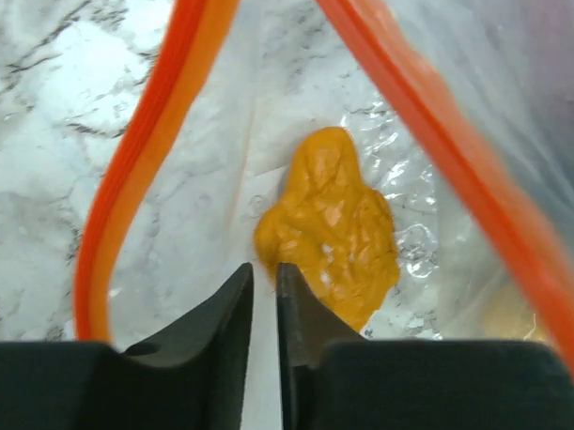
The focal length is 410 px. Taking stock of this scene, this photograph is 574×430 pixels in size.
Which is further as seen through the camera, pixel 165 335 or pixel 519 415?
pixel 165 335

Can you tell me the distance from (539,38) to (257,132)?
0.396ft

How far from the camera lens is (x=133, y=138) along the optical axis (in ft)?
0.539

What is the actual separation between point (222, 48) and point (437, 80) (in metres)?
0.088

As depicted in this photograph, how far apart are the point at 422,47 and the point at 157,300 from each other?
160 millimetres

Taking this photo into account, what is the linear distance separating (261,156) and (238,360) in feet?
0.306

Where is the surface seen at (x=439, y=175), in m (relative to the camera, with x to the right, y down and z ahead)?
(0.069, -0.018, 0.183)

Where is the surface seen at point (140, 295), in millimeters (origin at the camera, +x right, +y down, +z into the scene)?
(-68, 37, 188)

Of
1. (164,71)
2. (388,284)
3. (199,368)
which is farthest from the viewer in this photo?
(388,284)

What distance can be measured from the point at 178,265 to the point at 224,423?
0.114 metres

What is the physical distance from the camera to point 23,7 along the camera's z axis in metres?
0.145

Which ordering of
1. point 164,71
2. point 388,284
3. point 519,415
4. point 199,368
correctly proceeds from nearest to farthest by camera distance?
point 519,415 → point 199,368 → point 164,71 → point 388,284

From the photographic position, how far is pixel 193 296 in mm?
191

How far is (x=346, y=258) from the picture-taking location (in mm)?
169

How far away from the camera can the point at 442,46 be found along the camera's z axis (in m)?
0.165

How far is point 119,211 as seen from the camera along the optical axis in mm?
174

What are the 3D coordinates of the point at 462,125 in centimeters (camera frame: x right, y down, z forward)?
(7.6, -3.9, 17.5)

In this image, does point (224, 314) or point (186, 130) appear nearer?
point (224, 314)

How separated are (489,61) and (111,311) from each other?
200mm

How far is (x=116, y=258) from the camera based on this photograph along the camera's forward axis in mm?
181

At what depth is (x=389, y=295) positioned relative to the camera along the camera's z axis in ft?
0.663

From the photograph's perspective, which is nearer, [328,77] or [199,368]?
[199,368]

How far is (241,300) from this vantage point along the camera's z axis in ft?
0.359
